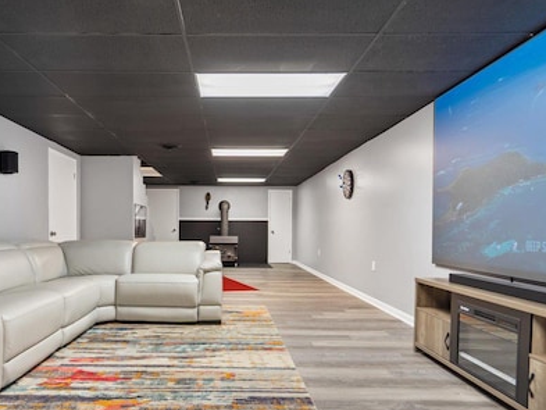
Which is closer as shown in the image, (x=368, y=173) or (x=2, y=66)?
(x=2, y=66)

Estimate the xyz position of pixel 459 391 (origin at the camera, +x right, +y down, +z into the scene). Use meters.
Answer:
(1.18, 1.20, 2.70)

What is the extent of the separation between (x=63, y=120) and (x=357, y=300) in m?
4.56

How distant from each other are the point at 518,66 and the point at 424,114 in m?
1.41

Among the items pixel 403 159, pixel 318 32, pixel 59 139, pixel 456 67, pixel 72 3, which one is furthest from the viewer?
pixel 59 139

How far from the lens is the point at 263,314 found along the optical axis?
4.82 m

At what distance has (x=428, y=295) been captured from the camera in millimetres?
3549

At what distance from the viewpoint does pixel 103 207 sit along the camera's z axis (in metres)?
7.15

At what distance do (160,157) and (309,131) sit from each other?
3.09 meters

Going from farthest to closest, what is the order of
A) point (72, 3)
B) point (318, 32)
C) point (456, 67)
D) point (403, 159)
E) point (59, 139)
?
point (59, 139) > point (403, 159) > point (456, 67) > point (318, 32) > point (72, 3)

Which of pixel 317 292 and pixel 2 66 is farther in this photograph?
pixel 317 292

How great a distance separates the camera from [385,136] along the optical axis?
17.8ft

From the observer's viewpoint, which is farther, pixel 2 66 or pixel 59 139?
pixel 59 139

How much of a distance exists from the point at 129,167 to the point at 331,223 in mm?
3927

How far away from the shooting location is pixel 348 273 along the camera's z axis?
6913mm

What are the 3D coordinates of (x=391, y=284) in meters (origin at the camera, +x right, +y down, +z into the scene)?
(1.40, 0.97, 5.09)

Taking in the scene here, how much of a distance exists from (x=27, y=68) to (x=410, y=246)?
3.99 m

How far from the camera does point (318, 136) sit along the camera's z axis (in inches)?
225

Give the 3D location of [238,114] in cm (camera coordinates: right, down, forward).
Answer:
(-40, -97, 455)

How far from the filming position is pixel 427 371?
304 centimetres

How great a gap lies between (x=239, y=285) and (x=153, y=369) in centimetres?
453

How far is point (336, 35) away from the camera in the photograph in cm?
279

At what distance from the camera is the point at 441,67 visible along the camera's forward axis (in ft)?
11.1
